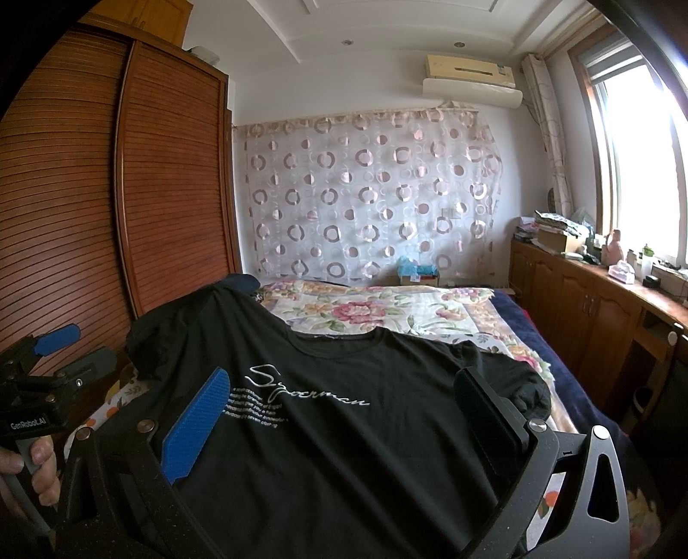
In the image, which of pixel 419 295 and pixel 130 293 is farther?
pixel 419 295

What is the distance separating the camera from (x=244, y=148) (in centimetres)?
208.1

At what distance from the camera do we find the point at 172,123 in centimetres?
81.9

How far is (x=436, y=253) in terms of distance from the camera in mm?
2114

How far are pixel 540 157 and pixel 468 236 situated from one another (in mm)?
1033

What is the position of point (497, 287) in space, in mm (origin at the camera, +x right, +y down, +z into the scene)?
(1336, -107, 2074)

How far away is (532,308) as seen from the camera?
1637mm

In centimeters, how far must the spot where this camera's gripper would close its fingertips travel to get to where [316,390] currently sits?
21.8

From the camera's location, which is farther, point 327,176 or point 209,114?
point 327,176

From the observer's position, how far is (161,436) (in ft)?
0.206

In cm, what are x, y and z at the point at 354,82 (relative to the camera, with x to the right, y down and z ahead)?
(12.1, -177.2, 174.2)

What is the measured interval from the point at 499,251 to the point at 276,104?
226.3cm

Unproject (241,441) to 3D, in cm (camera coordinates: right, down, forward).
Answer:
(-10.2, 14.8, 25.1)

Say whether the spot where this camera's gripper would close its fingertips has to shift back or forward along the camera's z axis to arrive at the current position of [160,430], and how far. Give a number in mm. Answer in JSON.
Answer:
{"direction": "back", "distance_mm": 64}

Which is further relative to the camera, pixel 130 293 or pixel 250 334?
pixel 130 293

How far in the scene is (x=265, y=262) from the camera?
2.386 m

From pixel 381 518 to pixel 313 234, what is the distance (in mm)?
2201

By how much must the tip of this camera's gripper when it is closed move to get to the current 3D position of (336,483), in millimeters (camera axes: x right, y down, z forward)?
(-3, 121, 71)

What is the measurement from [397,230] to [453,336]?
53.06 inches

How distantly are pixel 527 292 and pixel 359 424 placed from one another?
78.54 inches

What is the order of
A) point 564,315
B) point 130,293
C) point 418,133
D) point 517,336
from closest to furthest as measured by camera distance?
point 130,293, point 517,336, point 564,315, point 418,133

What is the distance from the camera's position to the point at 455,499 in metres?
0.171

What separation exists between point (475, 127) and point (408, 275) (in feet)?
4.502

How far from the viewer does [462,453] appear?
0.214m

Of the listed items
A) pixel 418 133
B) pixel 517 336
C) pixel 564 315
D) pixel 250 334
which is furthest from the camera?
pixel 418 133

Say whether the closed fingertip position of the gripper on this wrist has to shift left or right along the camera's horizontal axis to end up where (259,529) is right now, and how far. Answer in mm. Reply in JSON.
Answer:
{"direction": "left", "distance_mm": 63}

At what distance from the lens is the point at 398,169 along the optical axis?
77.29 inches
